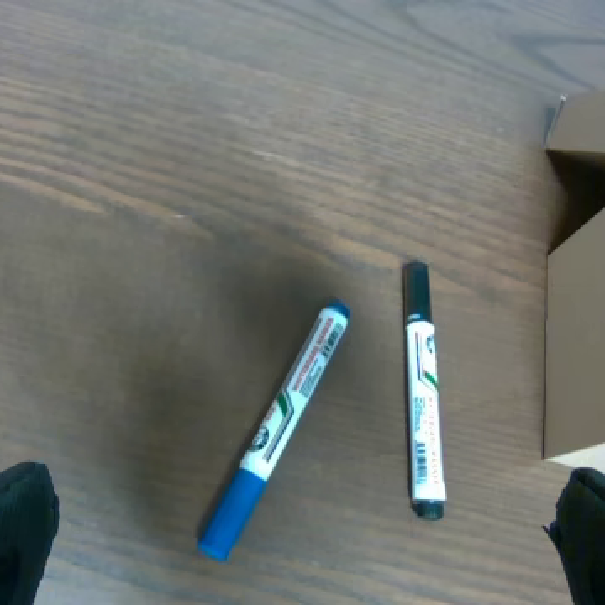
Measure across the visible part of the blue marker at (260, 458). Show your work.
Physical span: about 13.9 cm
Edge pixels: (210, 557), (341, 302)
Apparent span = sqrt((341 - 210)^2 + (557 - 302)^2) = 287 px
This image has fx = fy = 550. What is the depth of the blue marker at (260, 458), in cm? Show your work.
Distance from the camera = focal length * physical span / apparent span = 550 * 13.9 / 287 = 26.6 cm
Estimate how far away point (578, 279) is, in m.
0.313
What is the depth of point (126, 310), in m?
0.287
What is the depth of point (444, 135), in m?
0.385
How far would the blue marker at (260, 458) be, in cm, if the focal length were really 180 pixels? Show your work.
Distance from the camera = focal length * physical span / apparent span = 180 * 13.9 / 287 = 8.7 cm
